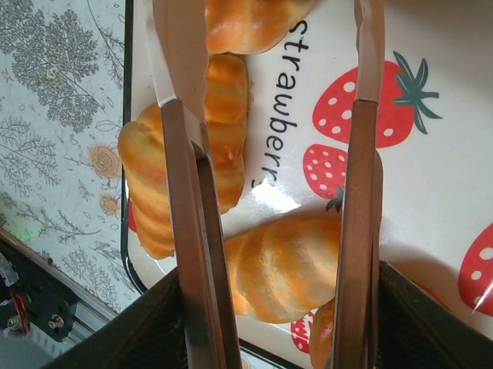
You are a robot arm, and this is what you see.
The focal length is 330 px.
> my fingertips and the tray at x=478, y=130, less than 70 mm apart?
No.
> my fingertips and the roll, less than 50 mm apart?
No.
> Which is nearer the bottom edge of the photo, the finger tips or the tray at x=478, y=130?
The finger tips.
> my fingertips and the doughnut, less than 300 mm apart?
Yes.
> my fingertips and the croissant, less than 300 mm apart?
Yes.
